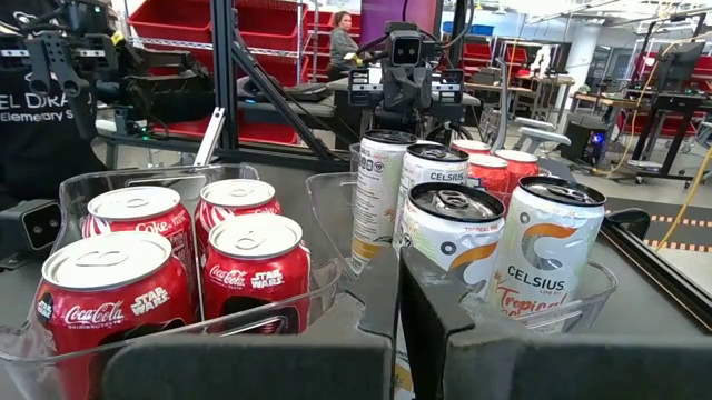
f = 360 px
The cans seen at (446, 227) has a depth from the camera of 0.19 meters.
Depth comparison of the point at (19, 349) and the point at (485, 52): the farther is the point at (485, 52).
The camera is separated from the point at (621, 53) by 3.92 meters.
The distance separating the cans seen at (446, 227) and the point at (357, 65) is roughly 0.45 meters.
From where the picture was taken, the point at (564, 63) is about 4.09 meters away.
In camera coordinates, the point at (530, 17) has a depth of 4.09 meters.
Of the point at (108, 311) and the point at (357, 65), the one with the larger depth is the point at (357, 65).
